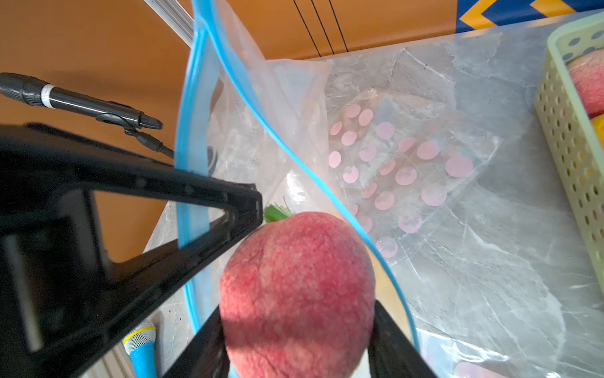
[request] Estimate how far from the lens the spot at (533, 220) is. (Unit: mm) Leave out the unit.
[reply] 236
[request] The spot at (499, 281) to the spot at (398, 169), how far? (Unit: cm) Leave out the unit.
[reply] 15.8
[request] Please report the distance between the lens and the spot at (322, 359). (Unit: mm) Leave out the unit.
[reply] 66
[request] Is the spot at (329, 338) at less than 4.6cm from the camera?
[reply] no
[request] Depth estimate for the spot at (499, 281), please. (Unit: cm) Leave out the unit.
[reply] 23.3
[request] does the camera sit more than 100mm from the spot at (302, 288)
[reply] no
